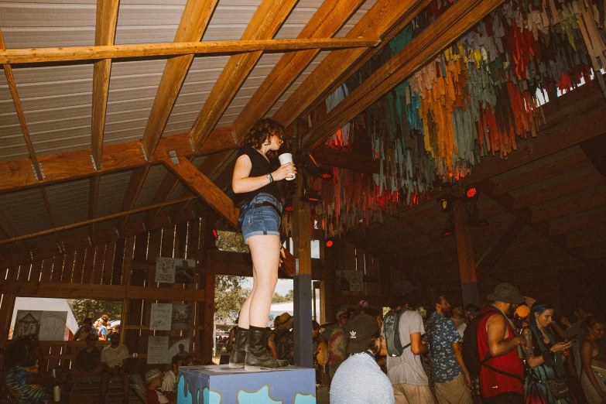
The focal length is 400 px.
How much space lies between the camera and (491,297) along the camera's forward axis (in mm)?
3225

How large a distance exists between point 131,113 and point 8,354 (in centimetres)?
275

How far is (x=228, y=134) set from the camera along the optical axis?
16.8 feet

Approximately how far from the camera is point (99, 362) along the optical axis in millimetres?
8102

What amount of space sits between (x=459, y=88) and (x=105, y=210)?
260 inches

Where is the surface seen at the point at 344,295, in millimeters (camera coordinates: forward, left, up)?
(12961, -1350, -3014)

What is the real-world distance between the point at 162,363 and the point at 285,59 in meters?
8.54

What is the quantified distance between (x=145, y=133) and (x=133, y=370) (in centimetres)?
688

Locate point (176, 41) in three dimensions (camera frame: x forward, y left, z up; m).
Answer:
(2.82, 0.89, 1.13)

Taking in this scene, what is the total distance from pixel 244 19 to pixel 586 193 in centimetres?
863

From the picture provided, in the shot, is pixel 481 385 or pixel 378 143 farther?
pixel 378 143

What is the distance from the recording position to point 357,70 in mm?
4012

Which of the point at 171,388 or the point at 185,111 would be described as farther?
the point at 171,388

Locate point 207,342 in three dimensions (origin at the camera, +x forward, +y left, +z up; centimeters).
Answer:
(1012, 240, -354)

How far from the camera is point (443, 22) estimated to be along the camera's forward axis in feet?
10.5

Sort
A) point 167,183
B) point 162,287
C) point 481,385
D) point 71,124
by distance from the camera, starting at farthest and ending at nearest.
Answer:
point 162,287, point 167,183, point 71,124, point 481,385

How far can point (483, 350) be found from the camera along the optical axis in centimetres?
298

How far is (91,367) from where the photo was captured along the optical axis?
7.98m

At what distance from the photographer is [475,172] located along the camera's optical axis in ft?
27.5

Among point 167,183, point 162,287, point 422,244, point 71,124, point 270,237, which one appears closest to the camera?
point 270,237

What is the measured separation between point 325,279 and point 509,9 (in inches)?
398

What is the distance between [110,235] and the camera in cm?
978

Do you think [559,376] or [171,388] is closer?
[559,376]
